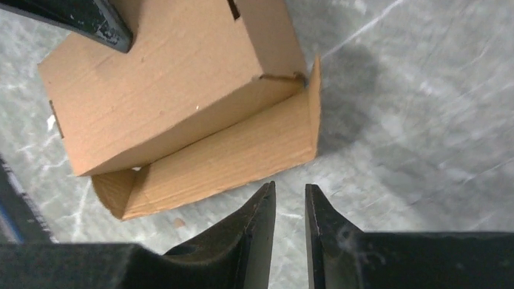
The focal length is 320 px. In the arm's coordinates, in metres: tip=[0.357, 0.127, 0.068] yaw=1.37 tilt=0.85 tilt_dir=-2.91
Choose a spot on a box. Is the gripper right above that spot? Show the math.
Box: pixel (187, 113)
Spot straight below the gripper: (333, 170)
Error right in the image: about -0.065 m
Error up in the image: about 0.036 m
Image right, in the arm's axes = (cos(yaw), sin(yaw)) = (cos(1.37), sin(1.37)) = (0.199, 0.980)
Image up, in the arm's axes = (-sin(yaw), cos(yaw)) = (-0.980, 0.199)
Move = error right * image right + error up * image up = -0.065 * (0.199, 0.980) + 0.036 * (-0.980, 0.199) = (-0.048, -0.057) m
Target = tip + move = (0.357, 0.127) + (-0.048, -0.057) = (0.309, 0.070) m
Length of the move = sqrt((-0.048)^2 + (-0.057)^2) = 0.075 m
Lined up (within 0.02 m)? 0.075 >= 0.02, so no
